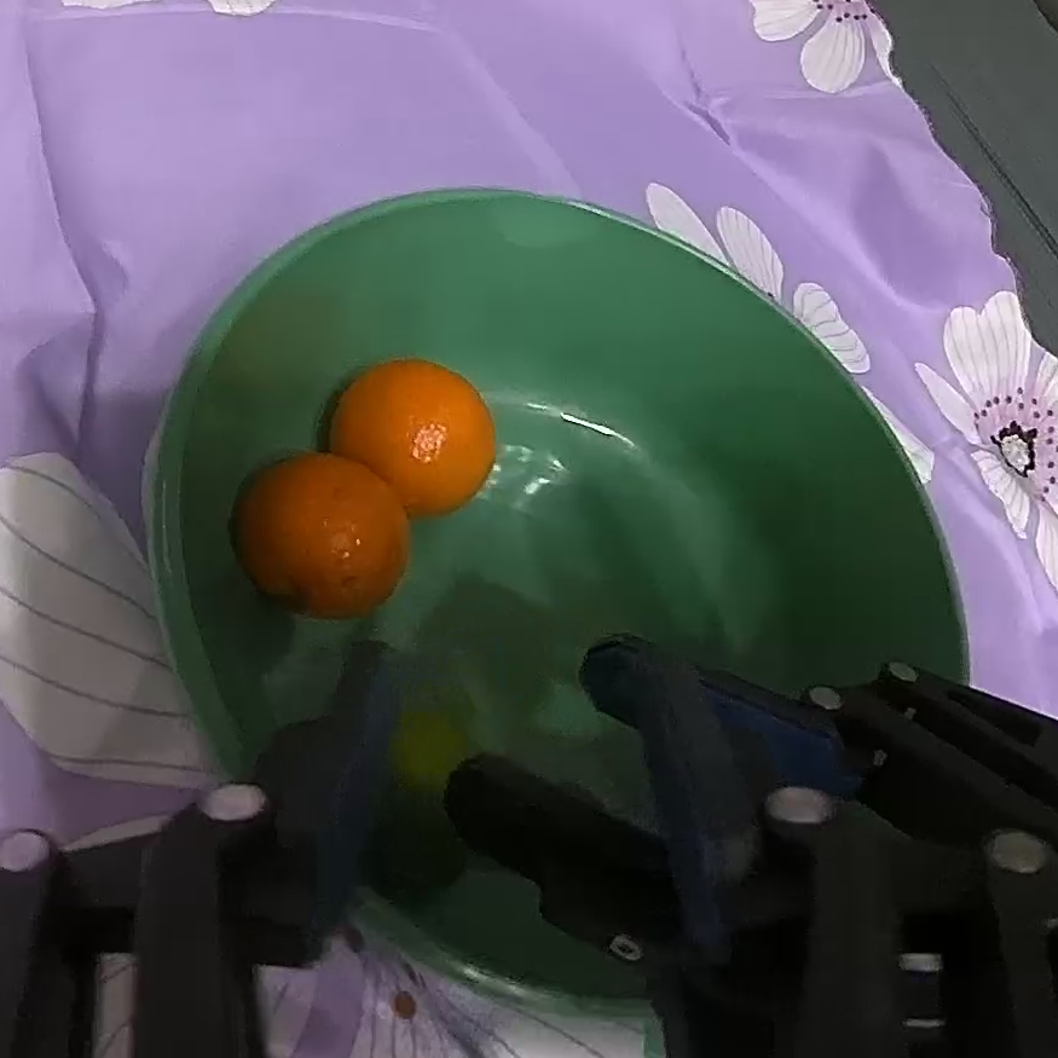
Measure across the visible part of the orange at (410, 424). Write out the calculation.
True size ≈ 4.5 cm
Edge pixels: (355, 380), (483, 482)
Apparent size = sqrt((483 - 355)^2 + (482 - 380)^2) = 164 px
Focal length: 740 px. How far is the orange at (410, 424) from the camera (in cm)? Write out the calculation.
Depth = focal length * true size / apparent size = 740 * 4.5 / 164 = 20.3 cm
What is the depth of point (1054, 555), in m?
0.453
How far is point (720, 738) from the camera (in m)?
0.091
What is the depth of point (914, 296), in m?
0.541
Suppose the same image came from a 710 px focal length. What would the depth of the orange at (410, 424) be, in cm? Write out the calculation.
Depth = focal length * true size / apparent size = 710 * 4.5 / 164 = 19.5 cm
